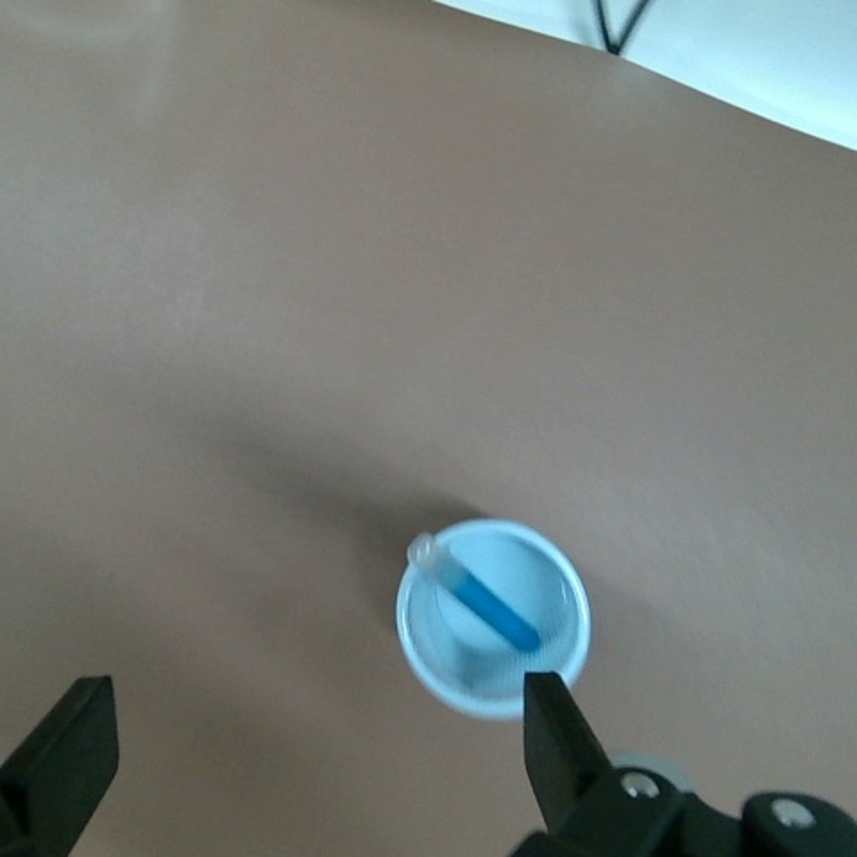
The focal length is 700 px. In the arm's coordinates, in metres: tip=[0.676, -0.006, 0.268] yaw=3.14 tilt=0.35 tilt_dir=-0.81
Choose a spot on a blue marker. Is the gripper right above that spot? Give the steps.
Blue marker: at (487, 605)
Going straight down, the gripper lands at: (455, 586)
Offset right in the image ≈ 0.024 m
Offset up in the image ≈ -0.005 m
Image right, in the arm's axes = (cos(yaw), sin(yaw)) = (cos(3.14), sin(3.14)) = (-1.000, 0.002)
Image up, in the arm's axes = (-sin(yaw), cos(yaw)) = (-0.002, -1.000)
Move = offset right × image right + offset up × image up = 0.024 × (-1.000, 0.002) + (-0.005) × (-0.002, -1.000) = (-0.024, 0.005) m
Goal = tip + move = (0.676, -0.006) + (-0.024, 0.005) = (0.652, -0.001) m
Distance to move = √((-0.024)² + 0.005²) = 0.025 m
Lined up (within 0.02 m)? 0.025 ≥ 0.02, so no
